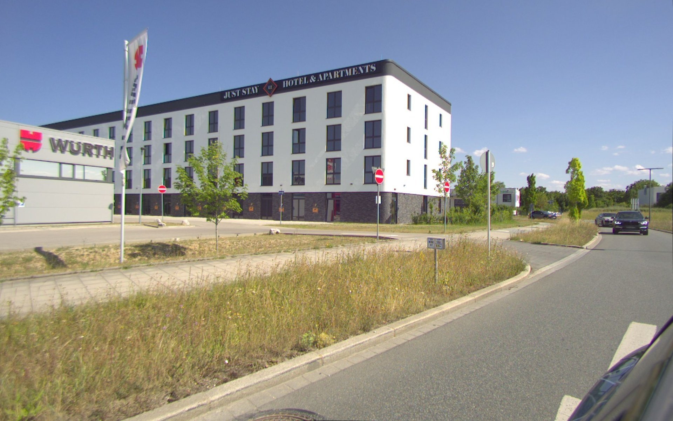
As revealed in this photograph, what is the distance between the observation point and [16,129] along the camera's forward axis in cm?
2306

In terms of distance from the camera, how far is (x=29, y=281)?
614cm

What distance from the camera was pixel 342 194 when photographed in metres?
33.5

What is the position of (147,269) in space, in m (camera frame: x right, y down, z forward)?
(-3.83, 1.26, 7.24)

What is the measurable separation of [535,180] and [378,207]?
39.4m

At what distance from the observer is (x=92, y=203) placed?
89.5 ft

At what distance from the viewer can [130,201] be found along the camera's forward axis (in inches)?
1916

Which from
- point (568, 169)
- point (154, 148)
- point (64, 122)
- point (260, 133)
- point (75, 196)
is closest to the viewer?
point (75, 196)

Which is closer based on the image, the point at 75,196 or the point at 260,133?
the point at 75,196

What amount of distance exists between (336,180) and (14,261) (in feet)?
83.5

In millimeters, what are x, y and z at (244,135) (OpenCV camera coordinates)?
(-9834, -7665, 39249)

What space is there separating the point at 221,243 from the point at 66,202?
17.0 meters

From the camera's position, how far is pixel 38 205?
2418 cm

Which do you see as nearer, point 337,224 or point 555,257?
point 555,257

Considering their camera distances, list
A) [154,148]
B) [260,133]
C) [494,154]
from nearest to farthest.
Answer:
[494,154] < [260,133] < [154,148]

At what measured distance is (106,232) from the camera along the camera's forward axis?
20.5 meters

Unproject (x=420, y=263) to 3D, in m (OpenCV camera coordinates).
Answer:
(2.14, 1.32, 8.44)

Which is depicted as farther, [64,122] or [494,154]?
[64,122]

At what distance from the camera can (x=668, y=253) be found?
11.7 metres

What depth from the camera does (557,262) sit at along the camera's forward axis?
950cm

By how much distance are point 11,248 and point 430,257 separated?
14.9 meters

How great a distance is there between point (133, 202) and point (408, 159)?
124 ft

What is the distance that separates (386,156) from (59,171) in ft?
84.1
